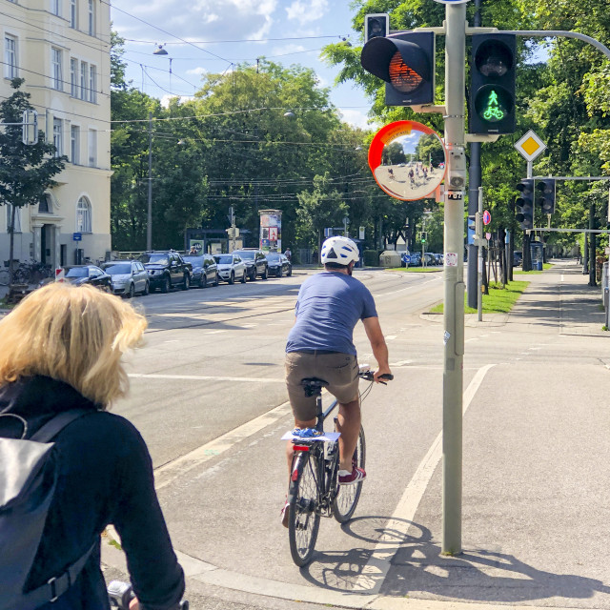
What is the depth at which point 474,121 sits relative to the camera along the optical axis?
5.62m

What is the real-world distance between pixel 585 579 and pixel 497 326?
20.3 m

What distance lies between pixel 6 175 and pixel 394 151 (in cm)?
2725

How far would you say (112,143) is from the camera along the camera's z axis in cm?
6588

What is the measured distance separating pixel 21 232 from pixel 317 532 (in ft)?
125

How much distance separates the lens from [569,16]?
88.7ft

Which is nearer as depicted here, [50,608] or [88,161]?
[50,608]

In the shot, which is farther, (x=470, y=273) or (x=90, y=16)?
(x=90, y=16)

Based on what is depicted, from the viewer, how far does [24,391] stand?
2.07 metres

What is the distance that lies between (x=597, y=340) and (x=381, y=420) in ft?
40.9

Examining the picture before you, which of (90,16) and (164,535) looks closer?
(164,535)

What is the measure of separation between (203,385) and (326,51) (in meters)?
22.4

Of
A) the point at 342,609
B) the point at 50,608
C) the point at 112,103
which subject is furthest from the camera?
the point at 112,103

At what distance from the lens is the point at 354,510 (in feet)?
20.1

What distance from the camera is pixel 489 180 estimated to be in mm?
37875

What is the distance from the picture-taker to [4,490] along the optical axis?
1887 millimetres

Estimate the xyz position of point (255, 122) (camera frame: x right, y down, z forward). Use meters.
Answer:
(-4.13, -15.37, 79.62)

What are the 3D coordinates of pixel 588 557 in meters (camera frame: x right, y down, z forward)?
(1.59, 1.42, 5.32)

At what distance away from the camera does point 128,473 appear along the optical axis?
6.85 feet

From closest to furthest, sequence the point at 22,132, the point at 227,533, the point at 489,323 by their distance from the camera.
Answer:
the point at 227,533 → the point at 489,323 → the point at 22,132

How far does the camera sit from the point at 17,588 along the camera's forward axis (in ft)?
6.21

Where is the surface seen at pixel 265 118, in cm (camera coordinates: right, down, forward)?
(-332, -1565, 7944)

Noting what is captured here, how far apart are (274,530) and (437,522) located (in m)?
1.05
